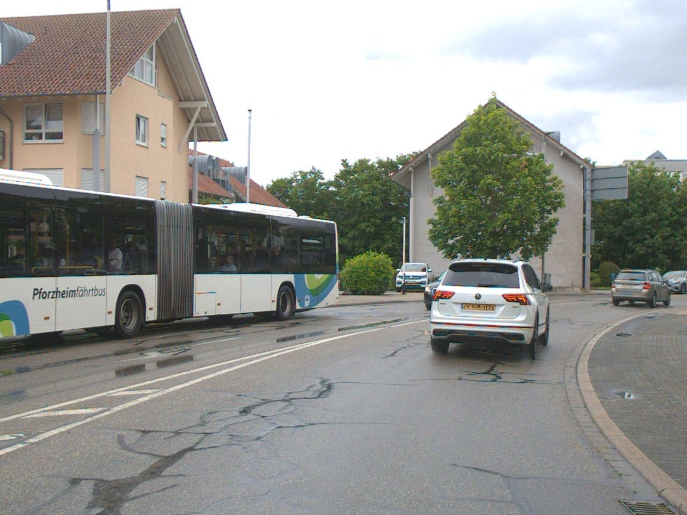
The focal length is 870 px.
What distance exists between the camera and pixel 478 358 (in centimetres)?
1473

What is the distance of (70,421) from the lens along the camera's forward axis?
828cm

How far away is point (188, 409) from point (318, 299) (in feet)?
52.5

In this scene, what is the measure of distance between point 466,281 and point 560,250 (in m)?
47.9

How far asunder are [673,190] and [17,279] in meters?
57.5

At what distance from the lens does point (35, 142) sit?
1482 inches

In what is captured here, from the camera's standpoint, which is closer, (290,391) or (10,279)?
(290,391)

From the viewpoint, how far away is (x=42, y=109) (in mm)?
37569

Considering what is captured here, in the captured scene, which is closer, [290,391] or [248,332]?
[290,391]

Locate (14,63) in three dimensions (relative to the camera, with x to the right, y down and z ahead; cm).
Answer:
(-1503, -844, 3940)

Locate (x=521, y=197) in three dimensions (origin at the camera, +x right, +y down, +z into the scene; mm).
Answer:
(9635, -3090, 46991)

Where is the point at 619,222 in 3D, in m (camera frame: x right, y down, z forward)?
(19.97, -2.43, 63.05)

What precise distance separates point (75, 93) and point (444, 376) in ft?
91.2

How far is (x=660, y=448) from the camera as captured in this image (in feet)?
24.5

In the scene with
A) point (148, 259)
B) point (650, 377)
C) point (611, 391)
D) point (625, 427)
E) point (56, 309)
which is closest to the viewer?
point (625, 427)

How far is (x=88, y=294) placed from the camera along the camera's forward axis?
16.0 metres

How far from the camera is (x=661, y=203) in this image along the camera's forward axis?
6279 cm

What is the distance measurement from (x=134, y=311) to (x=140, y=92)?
25.3 m

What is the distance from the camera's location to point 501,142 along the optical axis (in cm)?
4963

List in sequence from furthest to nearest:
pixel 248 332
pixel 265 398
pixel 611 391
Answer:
pixel 248 332
pixel 611 391
pixel 265 398

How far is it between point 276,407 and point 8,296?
6.89 metres

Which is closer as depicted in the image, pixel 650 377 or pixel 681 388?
pixel 681 388

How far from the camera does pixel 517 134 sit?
50.3 m
